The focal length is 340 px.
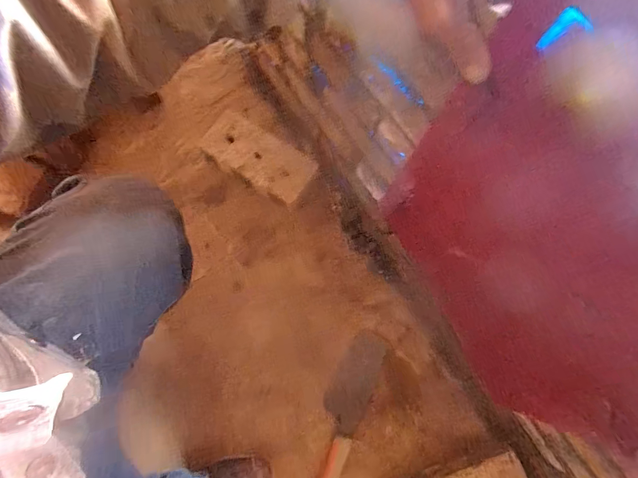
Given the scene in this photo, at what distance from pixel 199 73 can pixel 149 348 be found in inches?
23.83

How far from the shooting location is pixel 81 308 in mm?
319

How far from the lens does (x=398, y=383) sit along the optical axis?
0.628 meters

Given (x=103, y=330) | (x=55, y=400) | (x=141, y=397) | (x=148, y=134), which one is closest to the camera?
(x=55, y=400)

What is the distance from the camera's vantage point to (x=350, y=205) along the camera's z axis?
2.305ft

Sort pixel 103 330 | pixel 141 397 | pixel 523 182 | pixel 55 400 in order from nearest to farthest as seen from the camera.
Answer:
pixel 55 400, pixel 103 330, pixel 523 182, pixel 141 397

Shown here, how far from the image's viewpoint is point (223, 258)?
674 millimetres

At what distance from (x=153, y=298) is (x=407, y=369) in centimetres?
48.0

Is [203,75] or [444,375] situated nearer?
[444,375]

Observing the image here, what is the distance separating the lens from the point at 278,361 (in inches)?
25.00

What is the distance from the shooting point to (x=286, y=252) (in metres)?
0.684

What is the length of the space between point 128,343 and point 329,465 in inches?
17.19

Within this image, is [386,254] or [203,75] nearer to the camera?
[386,254]

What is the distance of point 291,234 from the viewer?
2.262 feet

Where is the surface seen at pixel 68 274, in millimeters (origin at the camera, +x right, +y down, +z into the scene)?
(-230, 33, 308)

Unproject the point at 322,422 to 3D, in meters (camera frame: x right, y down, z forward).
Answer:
(0.006, 0.329, 0.602)

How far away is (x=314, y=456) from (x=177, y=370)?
296 millimetres

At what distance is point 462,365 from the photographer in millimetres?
646

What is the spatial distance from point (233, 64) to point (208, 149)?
9.28 inches

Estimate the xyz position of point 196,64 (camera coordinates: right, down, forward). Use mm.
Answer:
(-280, -401, 771)

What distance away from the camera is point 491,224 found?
2.006 feet

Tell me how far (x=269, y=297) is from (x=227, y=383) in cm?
17.3

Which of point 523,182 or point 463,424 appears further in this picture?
point 463,424
